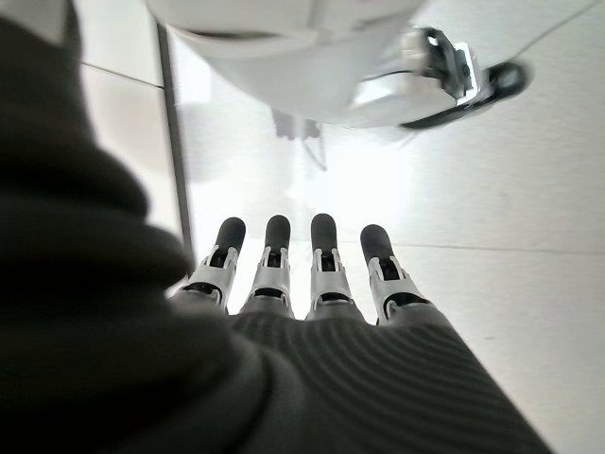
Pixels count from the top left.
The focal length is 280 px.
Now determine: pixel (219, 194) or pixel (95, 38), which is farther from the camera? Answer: pixel (219, 194)
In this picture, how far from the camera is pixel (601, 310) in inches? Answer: 16.9 inches
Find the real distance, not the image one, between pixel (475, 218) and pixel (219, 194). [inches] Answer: 17.3 inches
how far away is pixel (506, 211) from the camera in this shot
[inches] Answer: 17.4 inches
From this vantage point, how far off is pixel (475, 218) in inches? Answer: 17.8 inches
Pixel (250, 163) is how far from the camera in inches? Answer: 20.6 inches
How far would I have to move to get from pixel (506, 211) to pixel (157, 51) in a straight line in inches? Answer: 24.2 inches
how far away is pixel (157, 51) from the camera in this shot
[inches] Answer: 18.4 inches
